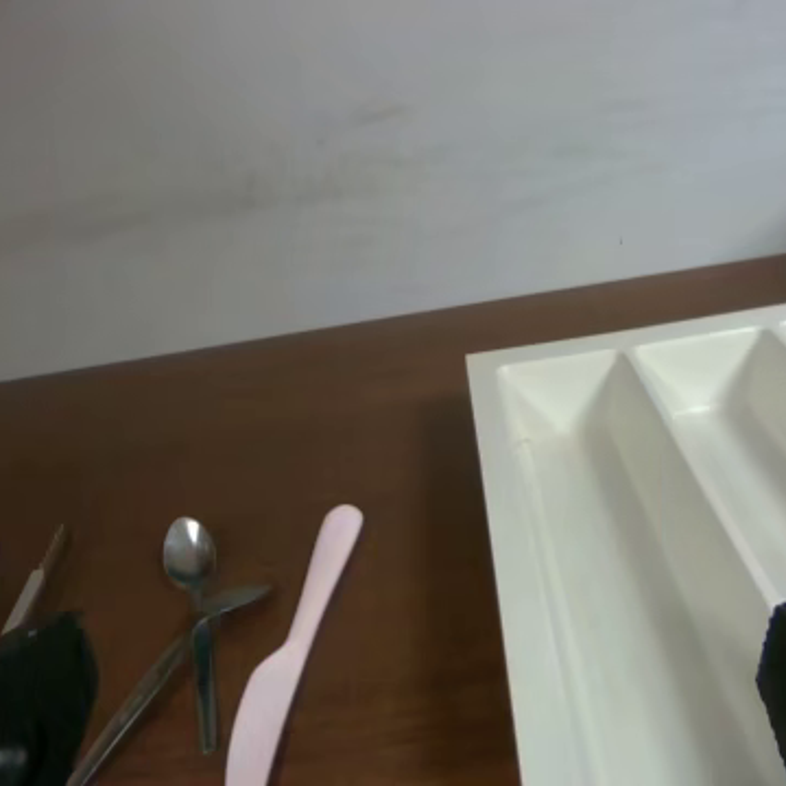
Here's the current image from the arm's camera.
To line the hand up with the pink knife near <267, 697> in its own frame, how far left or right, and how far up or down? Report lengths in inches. Shift 2.8 in left and 6.9 in down.
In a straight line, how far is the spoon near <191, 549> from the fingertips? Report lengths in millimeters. It measures 304 mm.
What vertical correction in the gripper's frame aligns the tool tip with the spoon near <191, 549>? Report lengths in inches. Shift 6.4 in down.
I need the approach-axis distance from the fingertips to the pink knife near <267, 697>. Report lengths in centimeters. 14.3 cm in the pointing direction.
